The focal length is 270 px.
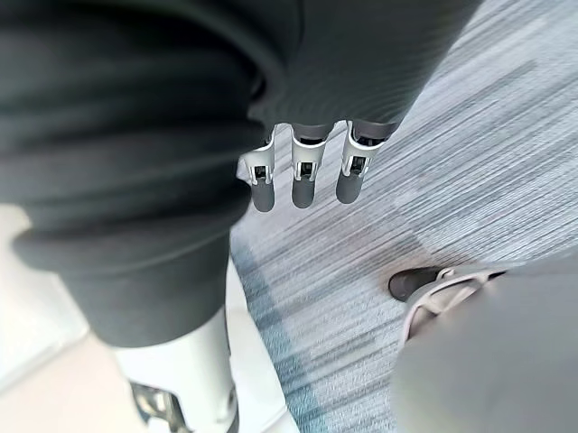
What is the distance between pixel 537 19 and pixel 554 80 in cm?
14.7

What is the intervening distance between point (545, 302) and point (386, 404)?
0.481m

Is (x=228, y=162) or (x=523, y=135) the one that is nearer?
(x=228, y=162)

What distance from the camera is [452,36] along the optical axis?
0.070m

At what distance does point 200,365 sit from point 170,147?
0.054m

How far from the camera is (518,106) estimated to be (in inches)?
21.35

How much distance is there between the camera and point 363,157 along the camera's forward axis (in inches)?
5.82

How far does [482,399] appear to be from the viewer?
0.154m

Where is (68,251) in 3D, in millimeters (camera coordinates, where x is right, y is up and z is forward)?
(-39, -4, 50)

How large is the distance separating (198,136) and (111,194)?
0.019m

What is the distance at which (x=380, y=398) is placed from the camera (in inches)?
21.25

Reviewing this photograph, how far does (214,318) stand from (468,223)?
60.5 cm

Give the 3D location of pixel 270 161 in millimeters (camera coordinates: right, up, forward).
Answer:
(-6, 35, 147)

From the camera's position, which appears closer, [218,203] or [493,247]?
[218,203]

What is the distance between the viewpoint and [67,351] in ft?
0.962

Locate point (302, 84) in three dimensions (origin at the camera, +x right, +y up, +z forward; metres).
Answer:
(0.006, 0.038, 0.073)

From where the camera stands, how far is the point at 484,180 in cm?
54.2

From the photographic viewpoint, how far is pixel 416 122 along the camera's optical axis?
1.948 ft

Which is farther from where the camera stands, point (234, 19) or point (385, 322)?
point (385, 322)

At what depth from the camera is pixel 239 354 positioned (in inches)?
20.03

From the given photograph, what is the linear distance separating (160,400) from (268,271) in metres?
0.574
